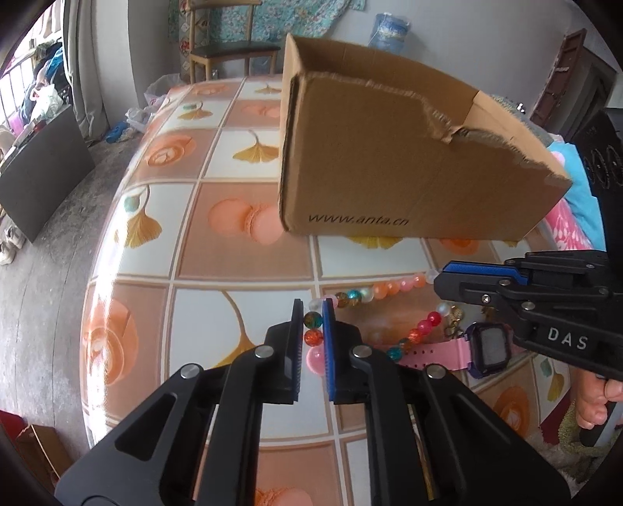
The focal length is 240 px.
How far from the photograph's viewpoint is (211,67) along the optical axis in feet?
2.562

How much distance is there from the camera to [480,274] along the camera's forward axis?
0.380ft

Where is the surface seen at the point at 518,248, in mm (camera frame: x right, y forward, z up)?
(257, 218, 0)

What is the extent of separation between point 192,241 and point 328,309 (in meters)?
0.113

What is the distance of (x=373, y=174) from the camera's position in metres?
0.130

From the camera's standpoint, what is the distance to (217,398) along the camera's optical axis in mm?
65

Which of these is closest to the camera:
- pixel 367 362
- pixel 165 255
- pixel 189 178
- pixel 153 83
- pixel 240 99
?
pixel 367 362

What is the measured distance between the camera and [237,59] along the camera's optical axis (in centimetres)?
82.5

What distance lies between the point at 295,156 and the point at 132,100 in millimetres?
1541

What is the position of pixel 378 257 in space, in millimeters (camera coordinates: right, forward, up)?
(49, 176, -8)

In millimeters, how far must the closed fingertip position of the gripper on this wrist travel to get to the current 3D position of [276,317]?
26

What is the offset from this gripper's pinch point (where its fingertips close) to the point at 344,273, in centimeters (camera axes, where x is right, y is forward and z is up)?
(2.2, 3.4, 1.7)

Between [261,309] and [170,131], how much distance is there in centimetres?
25.3

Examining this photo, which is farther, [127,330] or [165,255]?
[165,255]

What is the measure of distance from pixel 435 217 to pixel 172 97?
0.472m

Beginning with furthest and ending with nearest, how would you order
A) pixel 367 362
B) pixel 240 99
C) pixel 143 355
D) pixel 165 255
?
pixel 240 99
pixel 165 255
pixel 143 355
pixel 367 362

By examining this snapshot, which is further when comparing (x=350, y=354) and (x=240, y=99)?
(x=240, y=99)

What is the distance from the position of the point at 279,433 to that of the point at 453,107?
1.405 feet

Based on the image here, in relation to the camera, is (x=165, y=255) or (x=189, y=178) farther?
(x=189, y=178)

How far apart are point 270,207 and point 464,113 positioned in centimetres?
34.9

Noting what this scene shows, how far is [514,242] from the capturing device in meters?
0.221

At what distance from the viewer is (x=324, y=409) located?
113mm

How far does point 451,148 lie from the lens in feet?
0.367

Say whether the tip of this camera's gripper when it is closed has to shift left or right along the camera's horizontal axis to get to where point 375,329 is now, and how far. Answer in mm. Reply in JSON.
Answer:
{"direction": "right", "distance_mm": 41}

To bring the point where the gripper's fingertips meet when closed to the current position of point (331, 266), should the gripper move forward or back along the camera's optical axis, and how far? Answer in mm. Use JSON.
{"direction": "forward", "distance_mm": 36}

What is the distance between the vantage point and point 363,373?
7.1 cm

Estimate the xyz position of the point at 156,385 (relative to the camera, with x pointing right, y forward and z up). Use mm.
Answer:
(-92, 100, -81)
